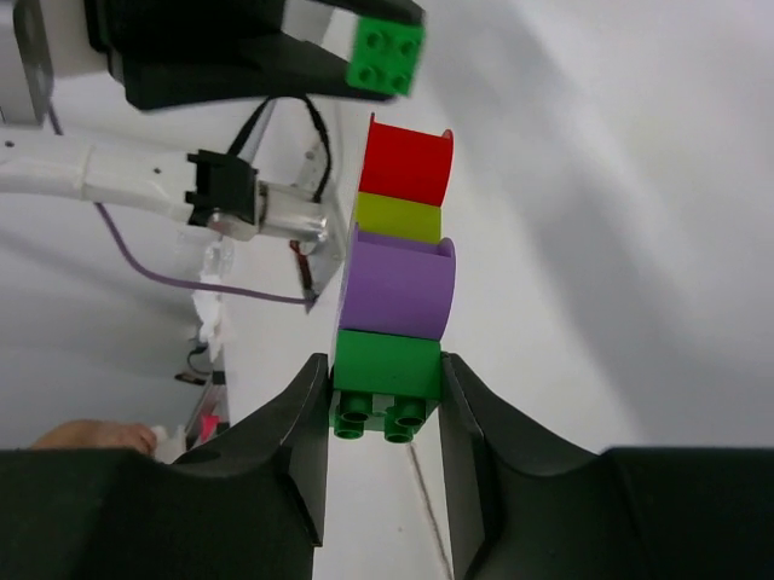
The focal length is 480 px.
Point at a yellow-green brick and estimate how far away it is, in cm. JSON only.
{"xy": [388, 216], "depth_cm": 16.9}
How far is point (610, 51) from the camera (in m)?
0.29
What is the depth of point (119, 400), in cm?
162.0
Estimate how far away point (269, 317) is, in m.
0.75
